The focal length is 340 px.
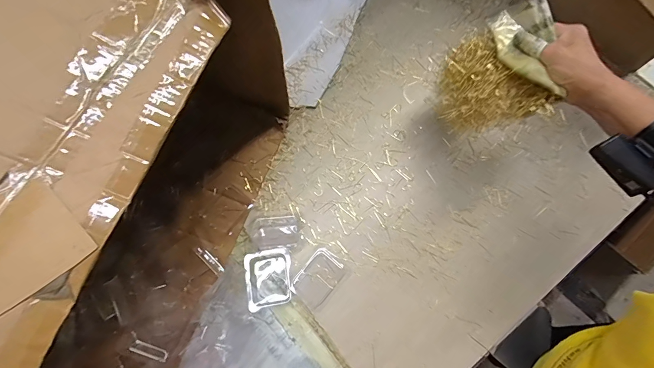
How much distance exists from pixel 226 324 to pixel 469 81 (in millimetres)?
527

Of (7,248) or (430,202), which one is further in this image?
(430,202)

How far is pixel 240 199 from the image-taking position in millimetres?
608

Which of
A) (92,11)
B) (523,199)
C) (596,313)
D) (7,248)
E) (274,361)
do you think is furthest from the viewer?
(596,313)

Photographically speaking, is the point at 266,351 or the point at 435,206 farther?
the point at 435,206

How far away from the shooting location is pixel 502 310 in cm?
53.6

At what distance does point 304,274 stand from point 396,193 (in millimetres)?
213

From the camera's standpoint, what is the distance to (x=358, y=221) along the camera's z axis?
590 mm

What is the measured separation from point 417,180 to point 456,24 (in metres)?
0.354

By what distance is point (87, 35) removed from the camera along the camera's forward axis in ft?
1.048

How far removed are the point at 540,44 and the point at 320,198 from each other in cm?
39.4

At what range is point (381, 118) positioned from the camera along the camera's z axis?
64.4cm

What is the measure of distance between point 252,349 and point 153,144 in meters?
0.369

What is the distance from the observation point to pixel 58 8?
31.5cm

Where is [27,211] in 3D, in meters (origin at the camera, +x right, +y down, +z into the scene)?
(-0.253, 0.024, 0.286)

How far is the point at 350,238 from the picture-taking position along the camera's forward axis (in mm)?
581

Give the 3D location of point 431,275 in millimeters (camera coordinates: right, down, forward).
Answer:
(172, 151, 559)

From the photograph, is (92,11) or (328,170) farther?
(328,170)

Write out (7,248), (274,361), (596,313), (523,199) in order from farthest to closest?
(596,313) → (523,199) → (274,361) → (7,248)

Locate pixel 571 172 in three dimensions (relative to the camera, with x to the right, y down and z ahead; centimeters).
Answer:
(42.6, -1.9, 59.0)

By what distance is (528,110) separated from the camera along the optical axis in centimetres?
44.3

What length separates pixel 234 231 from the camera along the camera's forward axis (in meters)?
0.595

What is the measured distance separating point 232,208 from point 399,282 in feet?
1.035
